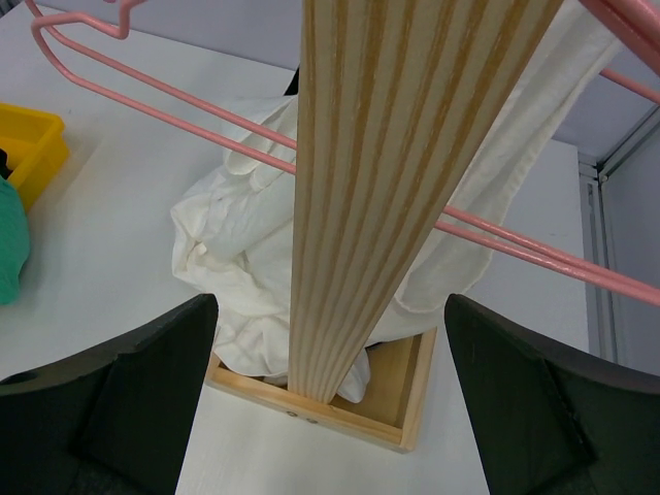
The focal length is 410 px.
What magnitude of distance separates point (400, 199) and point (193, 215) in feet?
1.312

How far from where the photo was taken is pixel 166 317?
119mm

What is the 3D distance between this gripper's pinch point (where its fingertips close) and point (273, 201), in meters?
0.223

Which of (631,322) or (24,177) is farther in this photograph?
(631,322)

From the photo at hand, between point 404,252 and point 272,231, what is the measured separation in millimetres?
238

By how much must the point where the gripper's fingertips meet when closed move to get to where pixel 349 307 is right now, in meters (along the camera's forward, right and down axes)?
(0.047, 0.009, 0.008)

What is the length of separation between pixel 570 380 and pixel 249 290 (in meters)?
0.385

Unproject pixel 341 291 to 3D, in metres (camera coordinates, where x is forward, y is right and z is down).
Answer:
(0.182, 0.003, 0.018)

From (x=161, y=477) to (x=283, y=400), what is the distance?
0.329 meters

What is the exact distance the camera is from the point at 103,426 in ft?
0.254

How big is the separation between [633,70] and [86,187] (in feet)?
2.734

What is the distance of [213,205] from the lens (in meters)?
0.454

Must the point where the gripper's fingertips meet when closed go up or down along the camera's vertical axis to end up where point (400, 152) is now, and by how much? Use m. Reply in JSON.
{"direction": "up", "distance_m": 0.045}

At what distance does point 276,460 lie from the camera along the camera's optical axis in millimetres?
432

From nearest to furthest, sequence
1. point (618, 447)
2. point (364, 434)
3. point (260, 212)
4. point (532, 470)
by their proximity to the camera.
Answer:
point (618, 447)
point (532, 470)
point (260, 212)
point (364, 434)

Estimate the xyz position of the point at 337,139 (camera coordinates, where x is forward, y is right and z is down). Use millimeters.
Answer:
(108, 1, -30)

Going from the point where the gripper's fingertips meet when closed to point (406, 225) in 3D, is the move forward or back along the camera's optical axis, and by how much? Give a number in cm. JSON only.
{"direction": "back", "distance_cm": 2.1}

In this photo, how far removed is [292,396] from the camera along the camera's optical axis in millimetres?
419

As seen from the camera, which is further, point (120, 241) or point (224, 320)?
point (120, 241)

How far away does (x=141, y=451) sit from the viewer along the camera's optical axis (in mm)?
93

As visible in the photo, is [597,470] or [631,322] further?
[631,322]

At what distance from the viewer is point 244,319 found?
1.480 ft

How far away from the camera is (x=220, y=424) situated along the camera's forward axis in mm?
445

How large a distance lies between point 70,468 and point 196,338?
0.202 ft

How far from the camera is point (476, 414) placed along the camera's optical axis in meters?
0.119

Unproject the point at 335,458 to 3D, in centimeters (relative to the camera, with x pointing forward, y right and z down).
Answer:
(43.9, 0.2, 22.6)

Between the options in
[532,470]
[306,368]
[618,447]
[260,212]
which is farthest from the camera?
[260,212]
